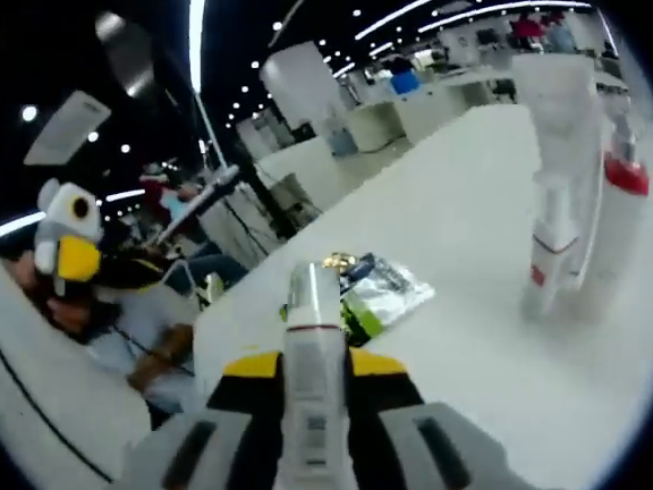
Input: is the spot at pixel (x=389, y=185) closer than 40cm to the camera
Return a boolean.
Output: false
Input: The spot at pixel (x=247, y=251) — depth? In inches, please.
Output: ~69.5in
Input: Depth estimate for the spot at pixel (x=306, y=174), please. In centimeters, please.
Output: ~189.7cm
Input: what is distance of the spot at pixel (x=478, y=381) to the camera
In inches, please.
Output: ~5.2in
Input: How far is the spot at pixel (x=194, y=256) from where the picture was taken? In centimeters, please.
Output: ~145.1cm
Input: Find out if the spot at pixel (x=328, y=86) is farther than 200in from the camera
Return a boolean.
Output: false
